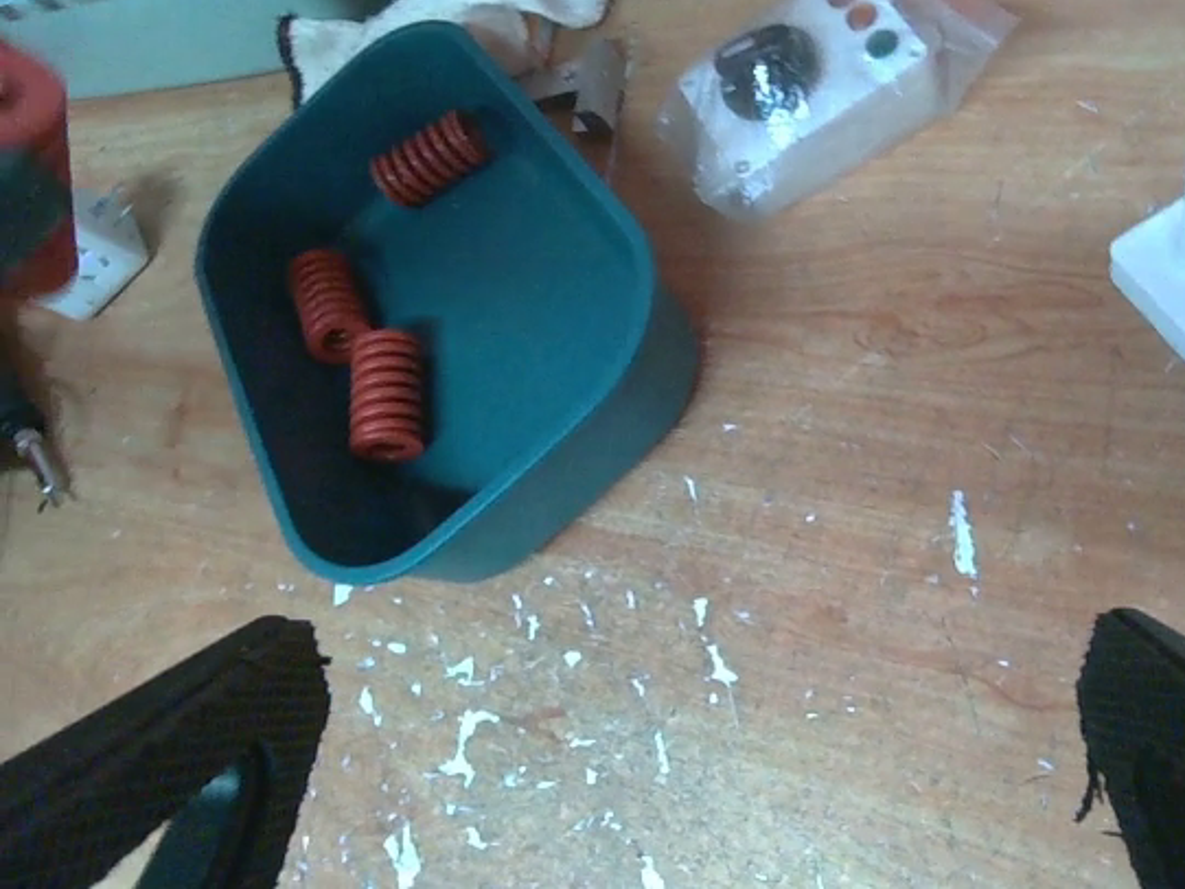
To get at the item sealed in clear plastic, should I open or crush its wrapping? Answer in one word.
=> Open
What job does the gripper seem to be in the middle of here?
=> It seems to be putting red coil springs into the teal container or taking them out of it.
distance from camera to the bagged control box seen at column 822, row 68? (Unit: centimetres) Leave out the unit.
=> 31
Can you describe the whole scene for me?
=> A wood-grain tabletop with many worn, pale chips in its surface holds a teal bin with three red coil springs inside. Around it are a white item with round colored spots in a clear plastic bag, a whitish cloth, a white power-strip-like object and a blurry red object at the left edge. Dark gripper fingers reach in from the lower left and lower right.
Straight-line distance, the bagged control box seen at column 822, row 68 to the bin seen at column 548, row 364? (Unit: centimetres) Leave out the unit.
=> 16
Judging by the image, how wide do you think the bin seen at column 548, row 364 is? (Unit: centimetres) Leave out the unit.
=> 16
